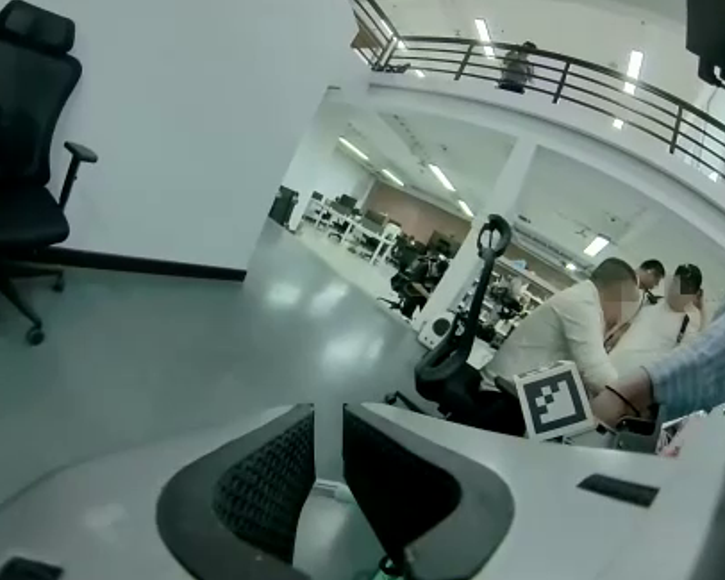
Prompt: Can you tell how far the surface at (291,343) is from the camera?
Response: It's 1679 mm away.

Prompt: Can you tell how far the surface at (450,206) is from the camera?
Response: It's 5301 mm away.

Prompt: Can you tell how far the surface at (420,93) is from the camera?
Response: It's 3064 mm away.

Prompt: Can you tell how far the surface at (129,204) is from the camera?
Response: It's 1092 mm away.

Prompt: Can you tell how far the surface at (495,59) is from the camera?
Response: It's 2615 mm away.

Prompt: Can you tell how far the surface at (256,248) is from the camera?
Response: It's 2842 mm away.

